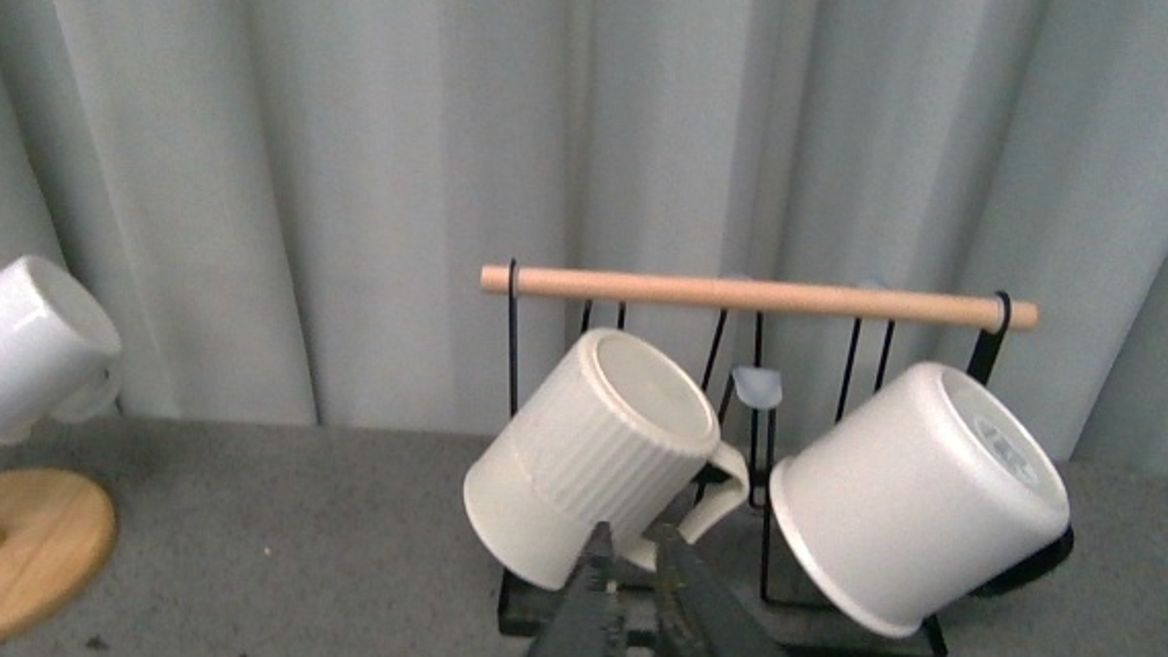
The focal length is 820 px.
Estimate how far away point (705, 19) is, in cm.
41.0
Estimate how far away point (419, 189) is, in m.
0.47
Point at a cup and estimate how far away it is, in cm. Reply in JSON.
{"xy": [614, 434], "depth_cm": 32.5}
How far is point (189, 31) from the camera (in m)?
0.41
